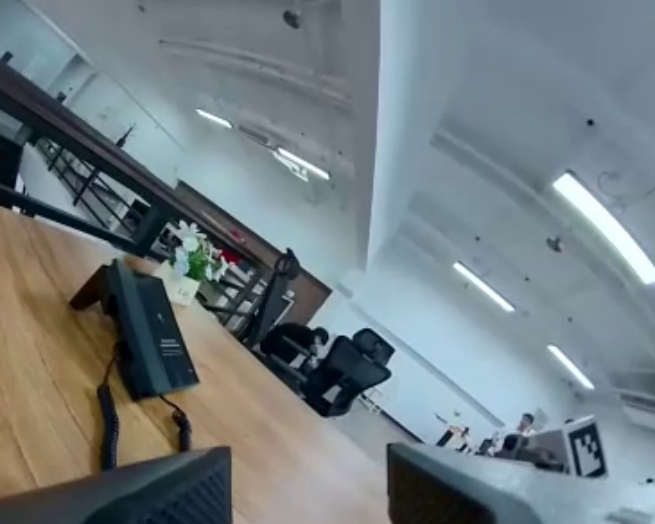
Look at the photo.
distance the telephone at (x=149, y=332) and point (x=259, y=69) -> Roughly 4.91 m
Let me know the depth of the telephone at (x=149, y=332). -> Roughly 0.31 m
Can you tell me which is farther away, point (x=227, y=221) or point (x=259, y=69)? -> Point (x=227, y=221)
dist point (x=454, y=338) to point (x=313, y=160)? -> Roughly 4.42 m
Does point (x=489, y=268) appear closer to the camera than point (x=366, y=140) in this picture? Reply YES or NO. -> NO
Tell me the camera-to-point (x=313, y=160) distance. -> Roughly 5.28 m
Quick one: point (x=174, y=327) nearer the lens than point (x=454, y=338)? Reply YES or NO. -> YES
